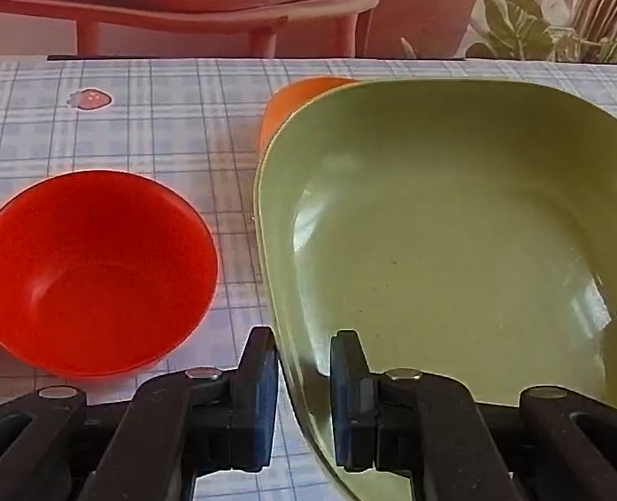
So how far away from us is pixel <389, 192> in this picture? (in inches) 7.4 in.
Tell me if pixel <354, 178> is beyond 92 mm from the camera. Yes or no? Yes.
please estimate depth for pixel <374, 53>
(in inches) 28.1 in.
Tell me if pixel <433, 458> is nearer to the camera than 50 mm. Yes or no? No.
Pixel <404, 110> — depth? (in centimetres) 18.6 cm.
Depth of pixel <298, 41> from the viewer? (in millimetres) 669 mm.
